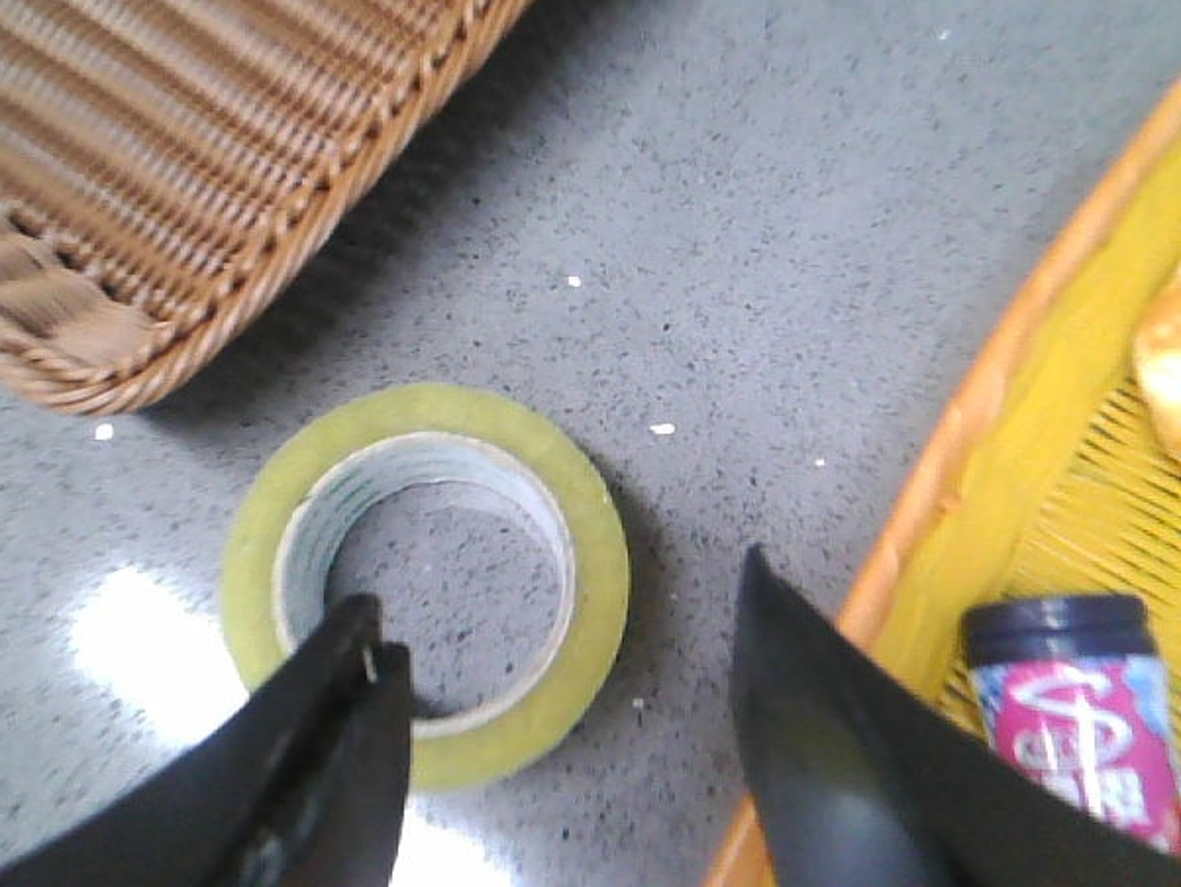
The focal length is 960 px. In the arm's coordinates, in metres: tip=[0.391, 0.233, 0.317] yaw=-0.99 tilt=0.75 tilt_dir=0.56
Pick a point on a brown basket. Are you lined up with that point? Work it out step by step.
Brown basket: pixel (157, 120)
Where the gripper would land if it went straight down: (562, 729)
Gap right in the picture ≈ -0.138 m
Gap up in the picture ≈ 0.205 m
Picture right, in the arm's axes = (cos(yaw), sin(yaw)) = (cos(-0.99), sin(-0.99)) = (0.549, -0.836)
Picture up, in the arm's axes = (-sin(yaw), cos(yaw)) = (0.836, 0.549)
Move = gap right · picture right + gap up · picture up = -0.138 · (0.549, -0.836) + 0.205 · (0.836, 0.549) = (0.096, 0.228) m
Goal = tip + move = (0.391, 0.233) + (0.096, 0.228) = (0.487, 0.461) m
Distance to move = √(0.096² + 0.228²) = 0.247 m
Lined up (within 0.02 m)? 0.247 ≥ 0.02, so no
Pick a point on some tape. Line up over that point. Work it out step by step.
Tape: pixel (424, 434)
Where the gripper would land if it went straight down: (562, 729)
Gap right in the picture ≈ -0.037 m
Gap up in the picture ≈ 0.080 m
Picture right, in the arm's axes = (cos(yaw), sin(yaw)) = (cos(-0.99), sin(-0.99)) = (0.549, -0.836)
Picture up, in the arm's axes = (-sin(yaw), cos(yaw)) = (0.836, 0.549)
Move = gap right · picture right + gap up · picture up = -0.037 · (0.549, -0.836) + 0.080 · (0.836, 0.549) = (0.047, 0.075) m
Goal = tip + move = (0.391, 0.233) + (0.047, 0.075) = (0.438, 0.308) m
Distance to move = √(0.047² + 0.075²) = 0.089 m
Lined up before moving (within 0.02 m)? 0.089 ≥ 0.02, so no
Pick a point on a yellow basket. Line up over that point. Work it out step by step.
Yellow basket: pixel (1044, 489)
Where the gripper would land if it went straight down: (562, 729)
Gap right in the picture ≈ 0.148 m
Gap up in the picture ≈ 0.069 m
Picture right, in the arm's axes = (cos(yaw), sin(yaw)) = (cos(-0.99), sin(-0.99)) = (0.549, -0.836)
Picture up, in the arm's axes = (-sin(yaw), cos(yaw)) = (0.836, 0.549)
Move = gap right · picture right + gap up · picture up = 0.148 · (0.549, -0.836) + 0.069 · (0.836, 0.549) = (0.139, -0.086) m
Goal = tip + move = (0.391, 0.233) + (0.139, -0.086) = (0.530, 0.147) m
Distance to move = √(0.139² + (-0.086)²) = 0.163 m
Lined up before moving (within 0.02 m)? 0.163 ≥ 0.02, so no
